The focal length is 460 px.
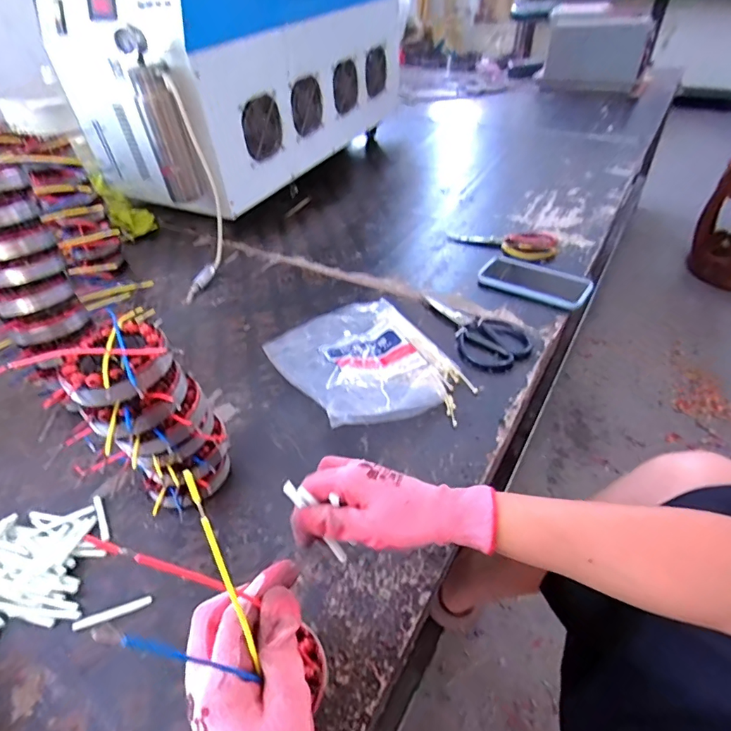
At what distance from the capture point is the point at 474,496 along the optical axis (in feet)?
1.155

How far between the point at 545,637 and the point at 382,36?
4.546ft

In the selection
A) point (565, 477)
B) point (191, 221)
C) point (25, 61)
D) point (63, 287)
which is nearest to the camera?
point (63, 287)

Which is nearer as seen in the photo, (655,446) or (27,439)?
(27,439)

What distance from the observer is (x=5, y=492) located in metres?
0.527

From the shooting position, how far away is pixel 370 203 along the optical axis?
1.063 m

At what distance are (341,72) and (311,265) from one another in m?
0.558

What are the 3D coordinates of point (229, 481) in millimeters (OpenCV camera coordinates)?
(-151, 129, 517)

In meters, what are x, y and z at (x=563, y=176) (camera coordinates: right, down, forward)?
(0.466, -0.446, 1.094)

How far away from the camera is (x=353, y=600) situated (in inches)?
16.36

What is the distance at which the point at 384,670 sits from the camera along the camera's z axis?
37.4 centimetres

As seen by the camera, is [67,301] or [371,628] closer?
[371,628]

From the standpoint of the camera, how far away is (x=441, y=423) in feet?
1.835

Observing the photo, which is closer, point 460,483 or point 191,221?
point 460,483

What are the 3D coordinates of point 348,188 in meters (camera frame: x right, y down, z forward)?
(-0.043, -0.444, 1.163)

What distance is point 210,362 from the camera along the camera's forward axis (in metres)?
0.669

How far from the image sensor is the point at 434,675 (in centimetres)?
83.9

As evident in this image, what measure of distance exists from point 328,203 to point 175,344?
1.809 feet

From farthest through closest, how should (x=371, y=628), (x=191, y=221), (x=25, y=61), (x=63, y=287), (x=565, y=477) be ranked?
(x=25, y=61) > (x=565, y=477) > (x=191, y=221) > (x=63, y=287) > (x=371, y=628)

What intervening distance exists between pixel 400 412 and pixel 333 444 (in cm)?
8.8

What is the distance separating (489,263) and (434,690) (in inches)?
30.02

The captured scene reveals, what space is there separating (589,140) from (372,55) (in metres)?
0.595

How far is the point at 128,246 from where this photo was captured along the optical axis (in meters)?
0.988
